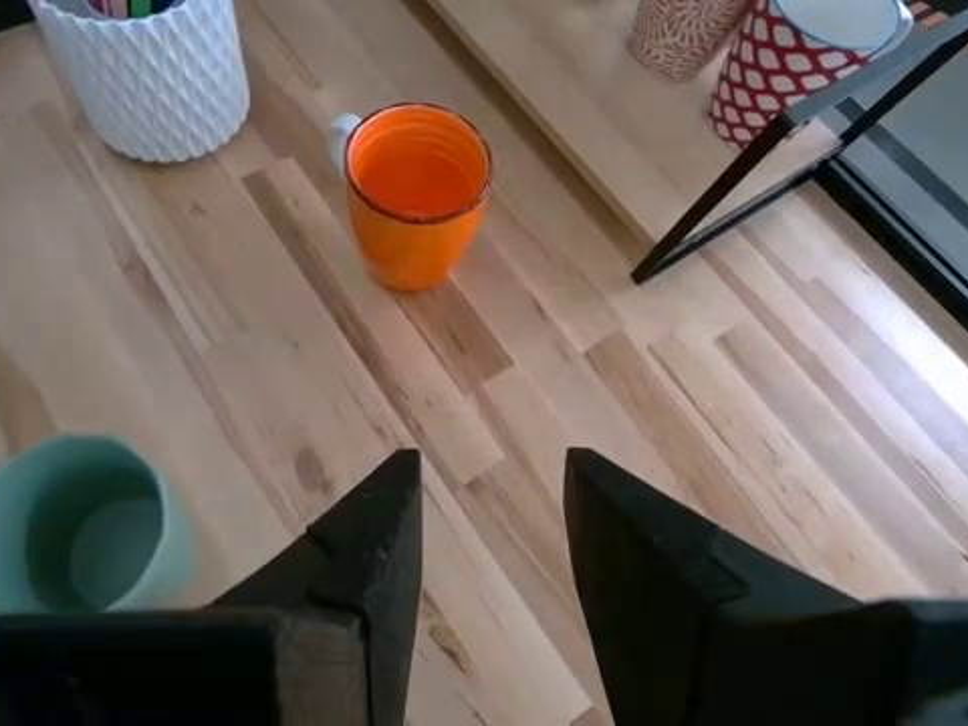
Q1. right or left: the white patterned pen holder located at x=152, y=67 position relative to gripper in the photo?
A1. Left

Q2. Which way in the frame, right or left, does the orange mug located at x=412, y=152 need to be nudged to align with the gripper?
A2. Right

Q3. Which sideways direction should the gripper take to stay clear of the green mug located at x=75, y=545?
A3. Right

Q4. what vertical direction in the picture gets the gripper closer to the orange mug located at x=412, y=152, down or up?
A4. Up

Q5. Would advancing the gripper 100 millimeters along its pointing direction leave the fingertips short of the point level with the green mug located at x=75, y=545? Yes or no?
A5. Yes

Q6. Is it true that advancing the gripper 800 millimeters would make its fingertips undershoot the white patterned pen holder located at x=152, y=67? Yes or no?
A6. No

